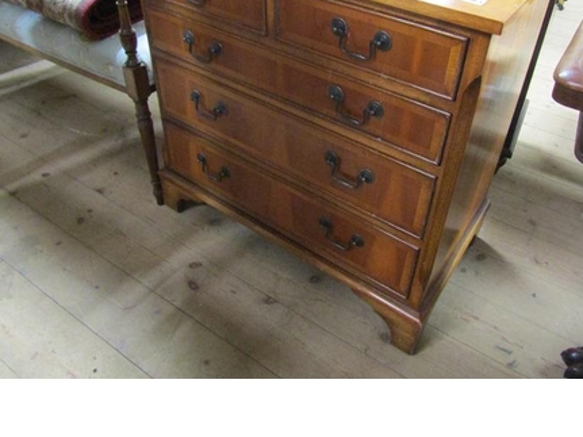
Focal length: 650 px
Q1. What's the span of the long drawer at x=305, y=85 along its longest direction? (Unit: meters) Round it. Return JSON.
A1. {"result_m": 0.6}

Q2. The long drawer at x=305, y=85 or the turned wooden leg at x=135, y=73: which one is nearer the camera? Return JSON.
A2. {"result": "long drawer"}

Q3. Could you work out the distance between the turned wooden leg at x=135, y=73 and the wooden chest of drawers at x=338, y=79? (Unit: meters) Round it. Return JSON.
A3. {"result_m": 0.6}

